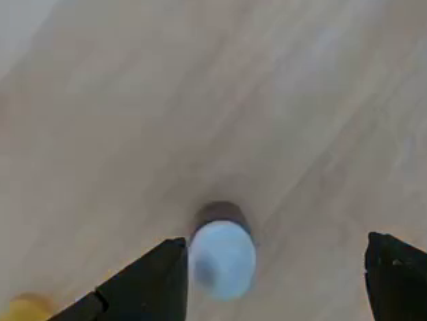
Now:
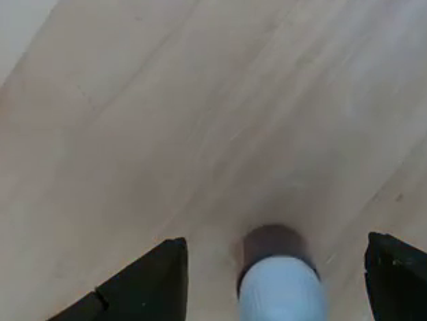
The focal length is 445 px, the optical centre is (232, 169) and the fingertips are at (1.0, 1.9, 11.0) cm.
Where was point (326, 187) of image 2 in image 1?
[263, 172]
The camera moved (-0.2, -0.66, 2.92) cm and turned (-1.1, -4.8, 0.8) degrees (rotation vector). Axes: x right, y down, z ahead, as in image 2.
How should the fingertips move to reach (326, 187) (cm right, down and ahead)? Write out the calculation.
Match in image 1: (263, 172)
Lens distortion: small
With the camera's turn undone = (263, 172) rotated by (1.1, 4.8, -0.8) degrees = (301, 163)
Shift in x = 301 - 326 = -25 px
Pixels from centre = 301 - 232 = 69 px
Depth = (focal length · move right - pixels from centre · move ahead) / shift = (445 · (-0.2) - 69 · 2.92) / (-25) = (-89 - 201.48) / (-25) = -290.48 / (-25) = 11.6 cm
Right of the camera = (x - centre x) · depth / focal length = (326 - 232) · 11.6 / 445 = 2.5 cm
Down from the camera = (y - centre y) · depth / focal length = (187 - 169) · 11.6 / 445 = 0.5 cm
Offset = (right, down, depth) - fingertips = (2.5, 0.5, 11.6) - (1.0, 1.9, 11.0) = (1.5, -1.4, 0.6) cm
Would closing now pinch that exact spot? maybe
